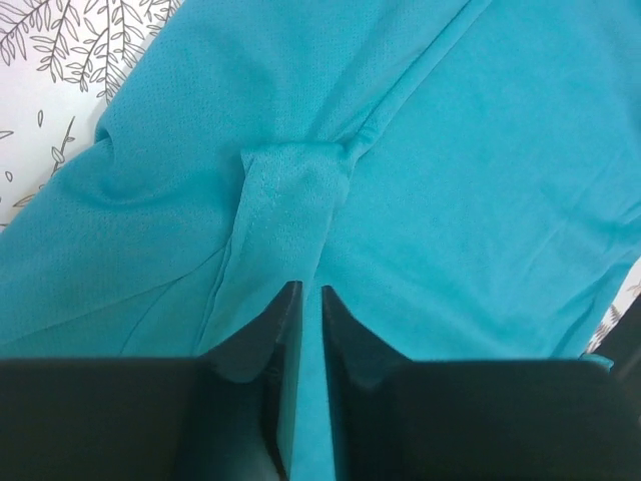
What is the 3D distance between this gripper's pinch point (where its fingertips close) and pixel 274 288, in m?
0.040

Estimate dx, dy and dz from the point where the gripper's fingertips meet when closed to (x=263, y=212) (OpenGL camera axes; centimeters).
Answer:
(-2.0, 3.1, -2.2)

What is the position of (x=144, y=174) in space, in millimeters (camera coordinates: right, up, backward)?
(-67, 28, -156)

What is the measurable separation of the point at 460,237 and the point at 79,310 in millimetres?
196

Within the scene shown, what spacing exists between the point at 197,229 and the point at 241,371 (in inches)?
4.33

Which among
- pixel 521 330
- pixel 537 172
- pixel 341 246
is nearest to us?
pixel 341 246

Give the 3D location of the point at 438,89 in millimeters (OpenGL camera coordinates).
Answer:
(64, 79, -199)

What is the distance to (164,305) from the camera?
0.571 ft

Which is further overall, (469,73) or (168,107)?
(469,73)

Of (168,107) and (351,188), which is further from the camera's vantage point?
(351,188)

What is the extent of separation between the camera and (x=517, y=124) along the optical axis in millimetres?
223

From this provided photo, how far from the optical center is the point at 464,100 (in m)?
0.206

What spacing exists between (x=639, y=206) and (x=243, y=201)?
29.0cm

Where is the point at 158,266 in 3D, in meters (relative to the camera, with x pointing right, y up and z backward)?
(-0.065, -0.009, -0.165)

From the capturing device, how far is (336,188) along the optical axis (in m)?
0.173

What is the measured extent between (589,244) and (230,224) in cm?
24.8

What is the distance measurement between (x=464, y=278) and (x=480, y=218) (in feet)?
0.120

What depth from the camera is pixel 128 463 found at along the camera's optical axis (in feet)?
0.093

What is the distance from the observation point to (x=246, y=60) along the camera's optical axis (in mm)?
160

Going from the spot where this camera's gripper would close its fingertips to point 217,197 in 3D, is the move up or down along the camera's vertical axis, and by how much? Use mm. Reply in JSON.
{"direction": "up", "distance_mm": 38}

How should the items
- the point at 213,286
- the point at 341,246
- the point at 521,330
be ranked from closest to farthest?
the point at 213,286 < the point at 341,246 < the point at 521,330

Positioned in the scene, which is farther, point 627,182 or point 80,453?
point 627,182

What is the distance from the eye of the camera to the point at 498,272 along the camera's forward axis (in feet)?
0.809

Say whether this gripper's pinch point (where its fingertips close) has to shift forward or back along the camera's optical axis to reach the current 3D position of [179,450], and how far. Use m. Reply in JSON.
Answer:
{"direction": "back", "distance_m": 0.116}

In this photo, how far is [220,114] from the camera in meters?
0.163

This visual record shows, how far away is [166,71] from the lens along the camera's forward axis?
15.0 centimetres

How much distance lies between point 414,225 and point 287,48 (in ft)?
0.362
